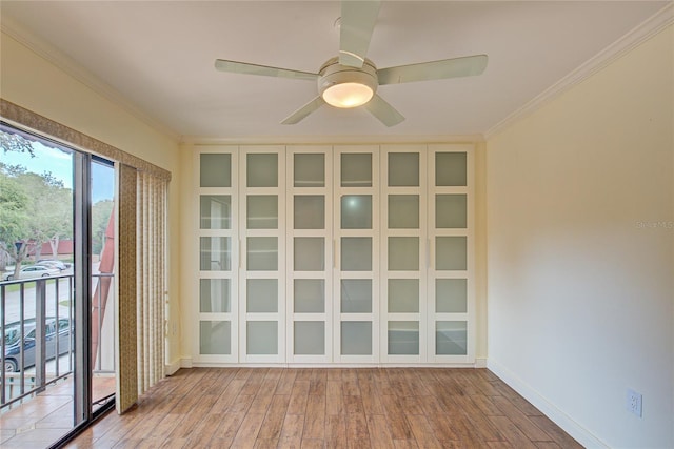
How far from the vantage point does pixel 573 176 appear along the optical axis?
87.2 inches

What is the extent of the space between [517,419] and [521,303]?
3.08 feet

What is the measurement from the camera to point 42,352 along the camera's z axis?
2.35 m

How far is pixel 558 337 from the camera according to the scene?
7.77 ft

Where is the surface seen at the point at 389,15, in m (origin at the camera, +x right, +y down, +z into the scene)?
(0.26, -1.06, 1.56)

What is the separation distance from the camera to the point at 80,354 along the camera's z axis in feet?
7.60

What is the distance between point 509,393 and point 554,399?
0.49m

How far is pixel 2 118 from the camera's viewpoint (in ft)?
5.23

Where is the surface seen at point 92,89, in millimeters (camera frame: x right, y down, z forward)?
(-1736, -956, 2195)

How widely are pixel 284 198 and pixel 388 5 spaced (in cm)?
227

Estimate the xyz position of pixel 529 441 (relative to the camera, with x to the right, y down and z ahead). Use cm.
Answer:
(137, 154, 221)

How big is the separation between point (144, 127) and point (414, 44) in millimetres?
2452

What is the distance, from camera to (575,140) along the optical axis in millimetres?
2197

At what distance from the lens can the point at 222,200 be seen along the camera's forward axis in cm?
348

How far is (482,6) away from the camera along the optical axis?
152 centimetres

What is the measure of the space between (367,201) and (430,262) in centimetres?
98

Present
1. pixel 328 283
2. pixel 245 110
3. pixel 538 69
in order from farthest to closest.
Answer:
pixel 328 283
pixel 245 110
pixel 538 69

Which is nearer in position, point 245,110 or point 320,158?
point 245,110

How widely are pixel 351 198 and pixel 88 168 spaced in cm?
233

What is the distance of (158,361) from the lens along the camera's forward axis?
9.74 ft

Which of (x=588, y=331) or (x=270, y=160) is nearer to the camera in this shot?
(x=588, y=331)

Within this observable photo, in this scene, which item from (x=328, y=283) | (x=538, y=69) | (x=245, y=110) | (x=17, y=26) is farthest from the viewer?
(x=328, y=283)

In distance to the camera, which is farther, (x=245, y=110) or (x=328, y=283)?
(x=328, y=283)
